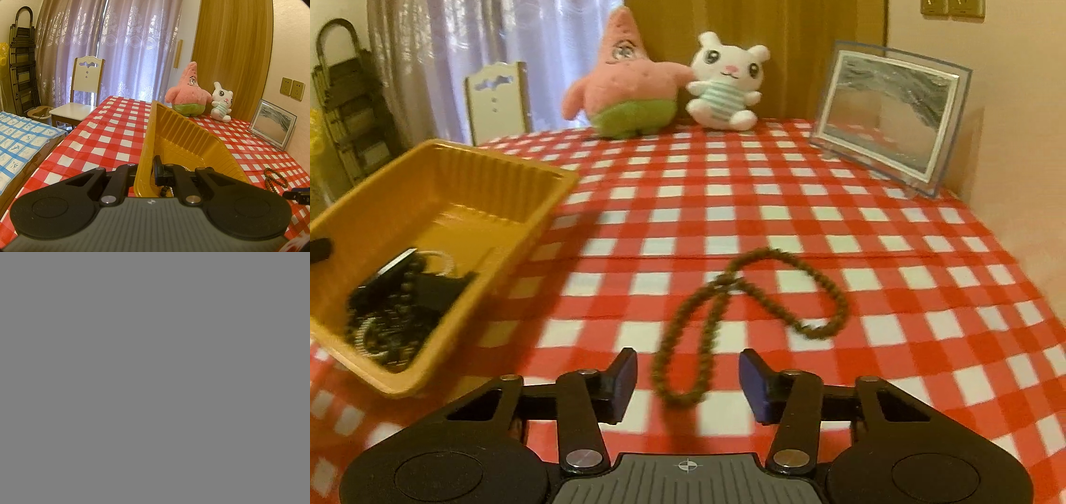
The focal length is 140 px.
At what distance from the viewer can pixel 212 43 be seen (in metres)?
0.594

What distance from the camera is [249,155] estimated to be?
393 millimetres

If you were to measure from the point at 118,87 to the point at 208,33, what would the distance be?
3.758 feet

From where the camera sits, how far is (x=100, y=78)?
1.386 m

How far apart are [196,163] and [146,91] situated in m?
1.322

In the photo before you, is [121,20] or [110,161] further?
[121,20]

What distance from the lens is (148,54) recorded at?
55.39 inches

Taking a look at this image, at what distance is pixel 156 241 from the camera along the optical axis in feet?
0.117

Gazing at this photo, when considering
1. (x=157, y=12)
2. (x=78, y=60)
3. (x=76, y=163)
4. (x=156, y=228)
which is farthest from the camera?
(x=78, y=60)

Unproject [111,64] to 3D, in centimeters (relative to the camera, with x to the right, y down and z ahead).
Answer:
(-43.6, -62.7, 142.4)

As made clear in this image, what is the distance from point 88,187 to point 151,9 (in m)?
1.681

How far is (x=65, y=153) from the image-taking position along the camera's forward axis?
0.256 meters

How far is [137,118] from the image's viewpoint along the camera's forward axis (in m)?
0.501

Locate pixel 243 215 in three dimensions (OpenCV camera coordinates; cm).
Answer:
(3.8, 3.8, 4.2)

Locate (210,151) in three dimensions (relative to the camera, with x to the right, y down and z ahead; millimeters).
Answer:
(150, 71, 341)

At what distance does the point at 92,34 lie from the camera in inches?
49.97

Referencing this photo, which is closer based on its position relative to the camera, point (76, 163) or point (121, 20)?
point (76, 163)

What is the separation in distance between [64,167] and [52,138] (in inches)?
24.87

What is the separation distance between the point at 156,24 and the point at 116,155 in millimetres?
1460

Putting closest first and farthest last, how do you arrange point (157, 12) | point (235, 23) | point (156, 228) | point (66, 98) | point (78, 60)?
point (156, 228) < point (235, 23) < point (157, 12) < point (78, 60) < point (66, 98)

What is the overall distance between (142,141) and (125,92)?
125.7 centimetres

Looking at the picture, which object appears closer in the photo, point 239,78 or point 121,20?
point 239,78

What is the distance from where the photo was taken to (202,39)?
0.591 m
